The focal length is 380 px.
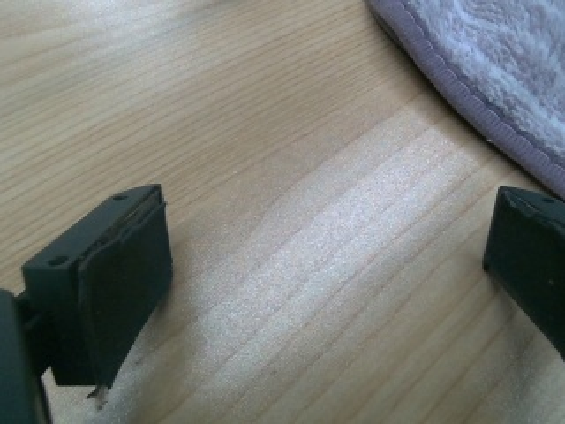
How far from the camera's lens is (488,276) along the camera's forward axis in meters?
0.098

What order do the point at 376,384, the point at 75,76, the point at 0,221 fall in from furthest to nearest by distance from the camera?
the point at 75,76 > the point at 0,221 > the point at 376,384

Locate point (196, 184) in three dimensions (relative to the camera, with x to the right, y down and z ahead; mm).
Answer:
(-24, -8, 111)

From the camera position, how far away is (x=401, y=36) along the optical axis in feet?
0.407

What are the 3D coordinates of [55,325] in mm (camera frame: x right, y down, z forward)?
(-36, 18, 62)

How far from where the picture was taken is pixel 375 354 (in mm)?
90

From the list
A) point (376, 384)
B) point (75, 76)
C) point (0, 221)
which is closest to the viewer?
point (376, 384)

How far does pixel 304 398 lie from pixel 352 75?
99mm

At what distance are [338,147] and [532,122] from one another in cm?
5.8

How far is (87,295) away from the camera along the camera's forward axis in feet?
0.205

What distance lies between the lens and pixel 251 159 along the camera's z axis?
0.374 feet

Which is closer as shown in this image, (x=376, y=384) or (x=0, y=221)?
(x=376, y=384)

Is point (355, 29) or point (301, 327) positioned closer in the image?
point (301, 327)

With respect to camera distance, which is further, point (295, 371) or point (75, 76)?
point (75, 76)

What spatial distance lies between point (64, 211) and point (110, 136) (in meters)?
0.026

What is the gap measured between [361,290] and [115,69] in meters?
0.107

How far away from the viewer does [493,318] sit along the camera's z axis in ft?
0.304

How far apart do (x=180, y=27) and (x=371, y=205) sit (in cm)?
9.4

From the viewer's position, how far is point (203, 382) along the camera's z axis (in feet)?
0.292

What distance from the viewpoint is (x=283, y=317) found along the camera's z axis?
0.311ft

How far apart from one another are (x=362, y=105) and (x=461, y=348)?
7.7 cm

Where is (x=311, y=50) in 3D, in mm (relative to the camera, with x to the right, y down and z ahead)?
(10, -56, 133)

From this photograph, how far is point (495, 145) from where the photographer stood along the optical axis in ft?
0.377
